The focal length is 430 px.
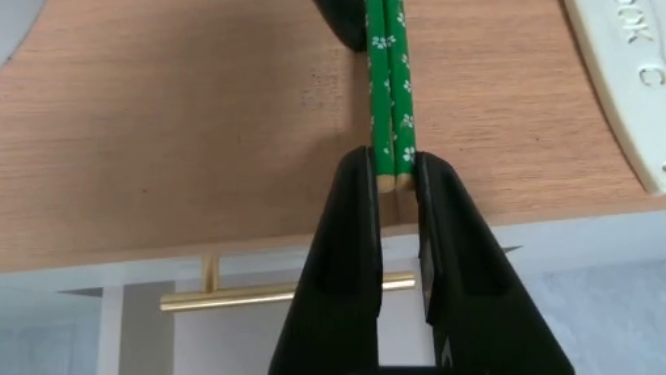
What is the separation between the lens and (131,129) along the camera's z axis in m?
0.164

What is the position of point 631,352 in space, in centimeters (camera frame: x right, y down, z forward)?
(63.1, 34.9, 86.9)

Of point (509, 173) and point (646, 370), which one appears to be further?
point (646, 370)

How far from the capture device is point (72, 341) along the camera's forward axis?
34.87 inches

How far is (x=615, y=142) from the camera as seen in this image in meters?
0.162

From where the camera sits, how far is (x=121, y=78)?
0.172 metres

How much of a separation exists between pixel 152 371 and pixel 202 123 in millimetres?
378

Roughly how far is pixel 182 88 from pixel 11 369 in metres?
0.978

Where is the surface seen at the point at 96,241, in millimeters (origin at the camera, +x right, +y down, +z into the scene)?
(-79, 18, 151)

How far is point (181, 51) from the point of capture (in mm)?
176

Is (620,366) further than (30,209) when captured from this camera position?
Yes

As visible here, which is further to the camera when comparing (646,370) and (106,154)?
(646,370)

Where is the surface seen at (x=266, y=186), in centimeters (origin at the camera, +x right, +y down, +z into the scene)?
(-2.4, 0.0, 15.9)

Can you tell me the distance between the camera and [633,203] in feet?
0.526

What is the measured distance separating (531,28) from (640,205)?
0.281ft

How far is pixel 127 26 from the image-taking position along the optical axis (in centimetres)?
18.0

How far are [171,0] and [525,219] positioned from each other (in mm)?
171

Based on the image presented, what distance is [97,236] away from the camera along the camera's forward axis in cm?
15.1

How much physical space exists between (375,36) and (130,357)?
0.384 meters

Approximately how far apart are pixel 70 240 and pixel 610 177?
19.8cm

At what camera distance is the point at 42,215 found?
0.502 feet
